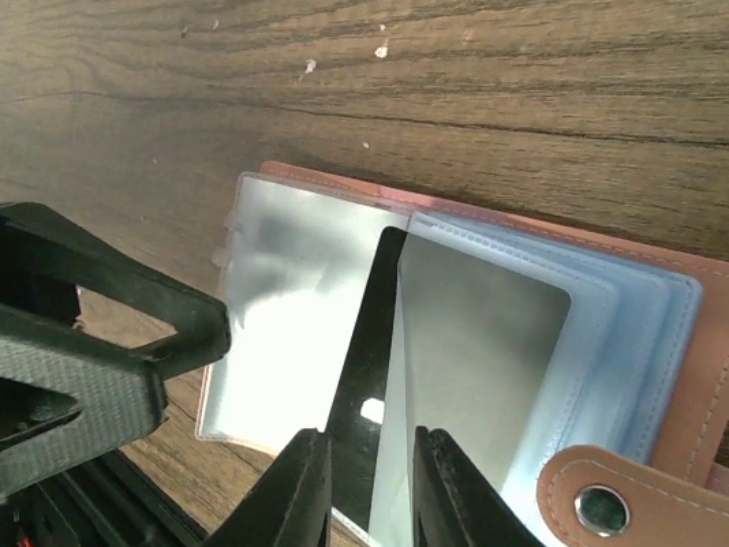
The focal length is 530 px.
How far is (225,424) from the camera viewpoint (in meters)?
0.191

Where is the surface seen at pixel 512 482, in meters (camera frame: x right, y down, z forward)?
(0.036, 0.050, 0.128)

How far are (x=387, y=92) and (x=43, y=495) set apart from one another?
1.030 feet

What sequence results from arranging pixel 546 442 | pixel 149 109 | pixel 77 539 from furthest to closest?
pixel 77 539
pixel 149 109
pixel 546 442

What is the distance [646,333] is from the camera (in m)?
0.113

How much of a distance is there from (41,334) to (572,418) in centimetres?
11.5

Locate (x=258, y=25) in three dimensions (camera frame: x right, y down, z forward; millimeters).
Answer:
(-43, -100, 213)

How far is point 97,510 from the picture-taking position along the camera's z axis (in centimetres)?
29.3

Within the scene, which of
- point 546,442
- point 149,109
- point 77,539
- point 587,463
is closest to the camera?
point 587,463

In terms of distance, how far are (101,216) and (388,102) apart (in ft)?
0.665

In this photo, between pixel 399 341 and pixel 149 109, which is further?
pixel 149 109

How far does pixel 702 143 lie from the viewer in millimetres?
115

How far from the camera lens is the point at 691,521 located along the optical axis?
9.5 cm

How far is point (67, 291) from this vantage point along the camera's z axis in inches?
6.39

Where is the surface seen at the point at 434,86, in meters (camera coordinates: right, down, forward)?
(0.021, -0.056, 0.159)

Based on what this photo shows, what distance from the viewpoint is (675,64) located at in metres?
0.118

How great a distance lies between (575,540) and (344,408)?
0.237 feet

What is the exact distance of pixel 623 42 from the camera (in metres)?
0.125

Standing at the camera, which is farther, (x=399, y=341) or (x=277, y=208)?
(x=277, y=208)

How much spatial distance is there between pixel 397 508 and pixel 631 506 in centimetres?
6.6

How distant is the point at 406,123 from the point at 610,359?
91 mm

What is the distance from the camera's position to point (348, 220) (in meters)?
0.160

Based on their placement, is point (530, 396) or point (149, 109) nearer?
point (530, 396)
